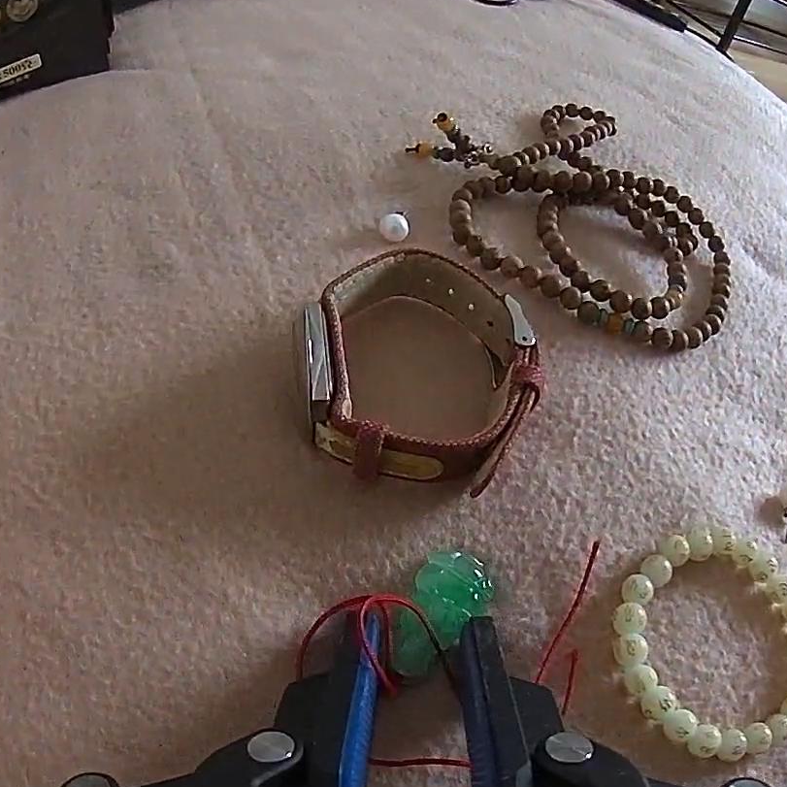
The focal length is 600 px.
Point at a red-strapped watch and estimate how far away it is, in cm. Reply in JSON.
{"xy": [399, 274], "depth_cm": 14.7}
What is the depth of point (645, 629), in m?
0.129
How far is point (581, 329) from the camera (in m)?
0.165
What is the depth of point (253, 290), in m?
0.155
